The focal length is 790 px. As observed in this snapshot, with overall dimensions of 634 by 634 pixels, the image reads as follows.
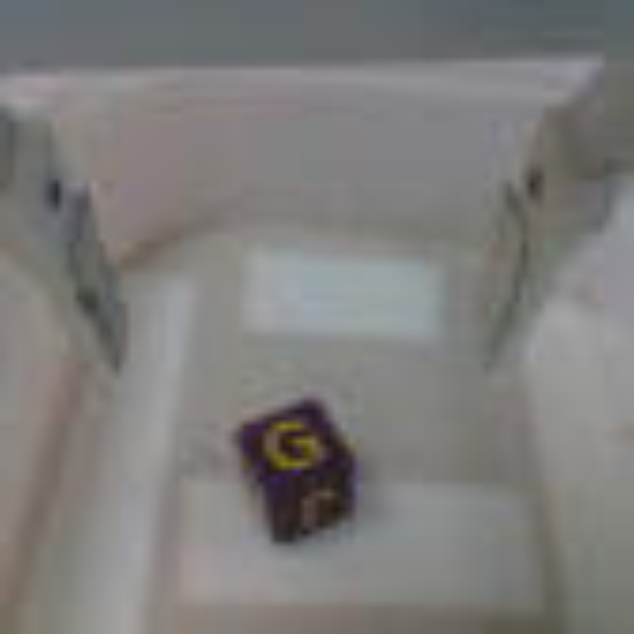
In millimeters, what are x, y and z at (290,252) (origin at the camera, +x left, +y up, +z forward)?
(18, 34, 407)

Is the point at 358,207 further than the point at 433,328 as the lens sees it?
Yes

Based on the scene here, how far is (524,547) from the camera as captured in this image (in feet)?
1.031

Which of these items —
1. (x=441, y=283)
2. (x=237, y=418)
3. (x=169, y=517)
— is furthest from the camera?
(x=441, y=283)

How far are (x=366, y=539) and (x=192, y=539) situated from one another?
0.221ft

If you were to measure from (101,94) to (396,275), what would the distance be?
16.2 centimetres

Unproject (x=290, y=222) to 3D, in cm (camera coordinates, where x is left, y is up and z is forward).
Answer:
(1.8, 5.0, 41.7)

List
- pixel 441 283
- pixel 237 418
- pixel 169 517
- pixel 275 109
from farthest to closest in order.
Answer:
pixel 441 283, pixel 275 109, pixel 237 418, pixel 169 517

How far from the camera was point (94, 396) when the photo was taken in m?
0.346

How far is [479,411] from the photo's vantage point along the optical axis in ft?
1.158

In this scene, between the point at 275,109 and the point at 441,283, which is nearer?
the point at 275,109

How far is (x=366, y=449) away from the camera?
0.337 metres

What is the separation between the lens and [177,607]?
0.958 feet

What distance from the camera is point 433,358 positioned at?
0.370m

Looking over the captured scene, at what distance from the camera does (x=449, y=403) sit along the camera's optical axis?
13.95 inches

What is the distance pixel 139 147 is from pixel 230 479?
16.0 cm

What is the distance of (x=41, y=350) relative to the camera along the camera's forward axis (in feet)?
1.130

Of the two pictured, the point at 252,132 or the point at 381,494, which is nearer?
the point at 381,494

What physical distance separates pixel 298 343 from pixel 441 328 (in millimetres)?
70

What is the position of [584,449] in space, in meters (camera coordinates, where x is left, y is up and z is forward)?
(-0.112, -0.057, 0.344)

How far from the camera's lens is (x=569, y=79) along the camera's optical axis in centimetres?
35.9

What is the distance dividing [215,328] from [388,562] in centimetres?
13.5

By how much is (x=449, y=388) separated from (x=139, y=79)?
19.6 centimetres
